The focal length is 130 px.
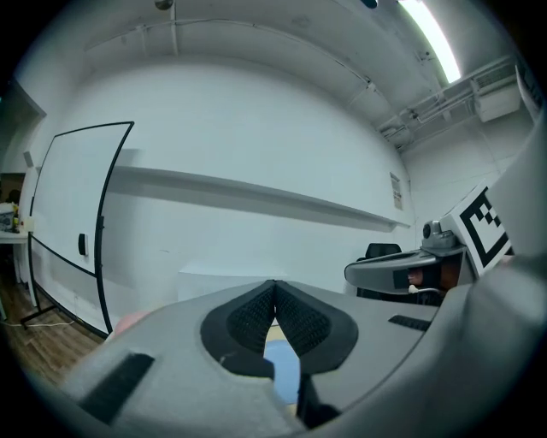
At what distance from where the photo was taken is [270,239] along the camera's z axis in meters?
0.94

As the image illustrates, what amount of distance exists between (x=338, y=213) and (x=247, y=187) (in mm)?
902

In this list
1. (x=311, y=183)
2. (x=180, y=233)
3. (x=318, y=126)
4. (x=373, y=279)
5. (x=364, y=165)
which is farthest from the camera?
(x=364, y=165)

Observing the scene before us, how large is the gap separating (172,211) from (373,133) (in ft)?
9.16

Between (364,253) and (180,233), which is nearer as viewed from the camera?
(180,233)

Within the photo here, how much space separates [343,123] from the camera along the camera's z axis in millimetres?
1247

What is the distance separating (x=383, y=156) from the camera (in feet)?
5.07

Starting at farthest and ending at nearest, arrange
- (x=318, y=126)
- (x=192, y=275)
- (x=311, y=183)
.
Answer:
1. (x=318, y=126)
2. (x=311, y=183)
3. (x=192, y=275)

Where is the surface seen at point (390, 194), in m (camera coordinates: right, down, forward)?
(1.644, -0.315, 1.434)

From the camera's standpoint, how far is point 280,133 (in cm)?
90.0

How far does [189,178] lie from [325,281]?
53.32 inches

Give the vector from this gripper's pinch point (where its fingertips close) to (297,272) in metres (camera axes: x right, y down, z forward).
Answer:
(0.185, 0.392, 0.869)

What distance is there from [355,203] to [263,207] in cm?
87.4

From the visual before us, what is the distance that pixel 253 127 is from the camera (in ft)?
2.71

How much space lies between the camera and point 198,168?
677mm

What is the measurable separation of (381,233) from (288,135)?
1.72 m

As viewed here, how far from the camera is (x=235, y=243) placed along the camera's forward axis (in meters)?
0.86

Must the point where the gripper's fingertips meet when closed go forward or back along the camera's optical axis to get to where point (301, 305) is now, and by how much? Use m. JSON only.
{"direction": "back", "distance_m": 0.037}

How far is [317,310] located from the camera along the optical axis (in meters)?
0.06

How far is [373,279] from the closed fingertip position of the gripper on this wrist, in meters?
0.09

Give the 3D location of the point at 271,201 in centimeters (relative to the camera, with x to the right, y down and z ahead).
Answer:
(-1.2, -11.9, 97.9)

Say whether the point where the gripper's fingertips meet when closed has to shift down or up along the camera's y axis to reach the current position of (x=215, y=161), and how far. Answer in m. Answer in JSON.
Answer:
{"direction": "up", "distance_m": 0.394}

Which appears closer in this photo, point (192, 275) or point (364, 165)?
point (192, 275)

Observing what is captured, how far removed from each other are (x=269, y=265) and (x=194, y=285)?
23.24 inches

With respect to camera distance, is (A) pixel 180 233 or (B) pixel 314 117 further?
(B) pixel 314 117

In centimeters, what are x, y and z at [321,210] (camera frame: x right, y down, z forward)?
(44.4, -5.6, 113.1)

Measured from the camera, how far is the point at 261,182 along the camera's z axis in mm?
800
